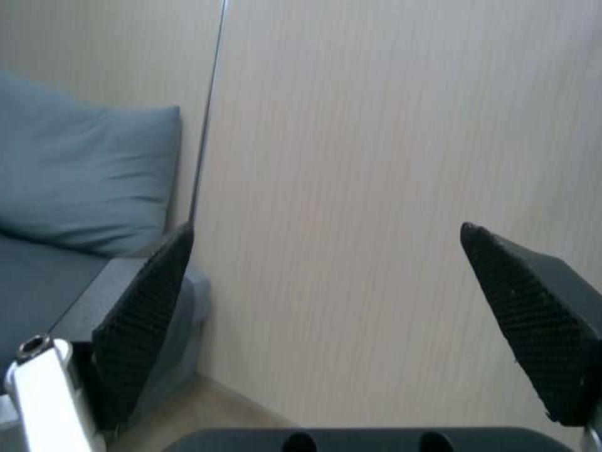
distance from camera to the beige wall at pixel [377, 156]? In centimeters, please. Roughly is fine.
It's about 84 centimeters away.

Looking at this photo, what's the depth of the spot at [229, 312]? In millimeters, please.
The depth is 1004 millimeters.

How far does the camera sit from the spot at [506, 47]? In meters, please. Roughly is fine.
Roughly 0.73 meters from the viewpoint.

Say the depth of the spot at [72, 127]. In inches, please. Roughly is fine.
Looks like 37 inches.

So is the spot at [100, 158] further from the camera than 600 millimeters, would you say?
yes

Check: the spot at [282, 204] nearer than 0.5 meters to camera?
no

